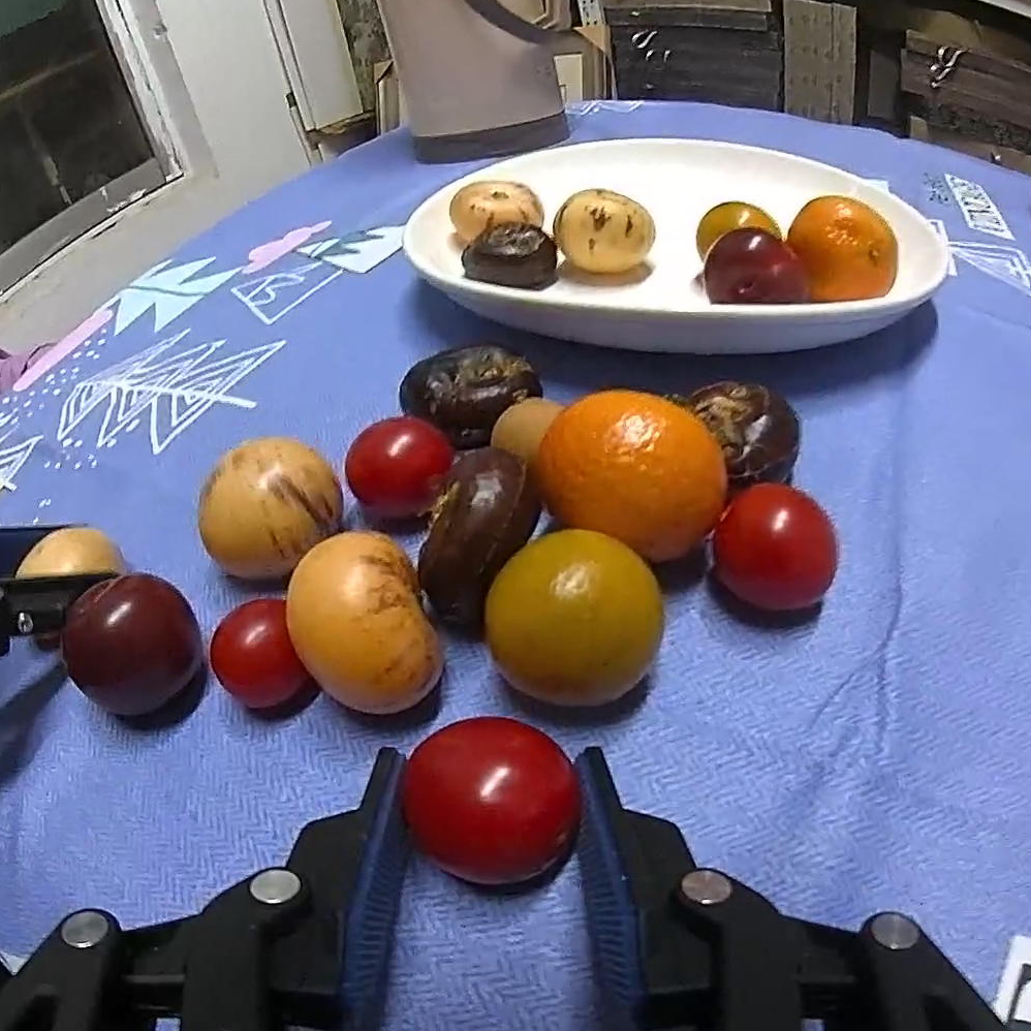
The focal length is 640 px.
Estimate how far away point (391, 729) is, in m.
0.14
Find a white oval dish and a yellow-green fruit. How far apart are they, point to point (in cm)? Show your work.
White oval dish: pixel (927, 278), depth ≈ 18.0 cm
Yellow-green fruit: pixel (572, 619), depth ≈ 12.0 cm
Gap across the image ≈ 20.6 cm
Depth gap = 18.0 − 12.0 = 6.0 cm
Straight-line distance = √(gap across the image² + depth gap²) = √(20.6² + 6.0²) = 21.5 cm
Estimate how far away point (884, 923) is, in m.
0.06
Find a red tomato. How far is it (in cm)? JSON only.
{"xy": [493, 800], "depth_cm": 10.3}
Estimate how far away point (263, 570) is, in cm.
16.7
